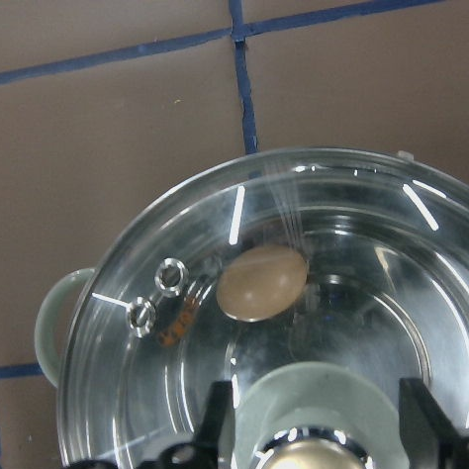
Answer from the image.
For a 10 centimetres opening, is the egg at <262, 281> narrow enough?
Yes.
Estimate depth: the egg at <262, 281>. I need it in cm. Leave out the unit.
27.3
depth from camera for the lid at <437, 277>
I need it in cm. Leave out the unit.
25.7
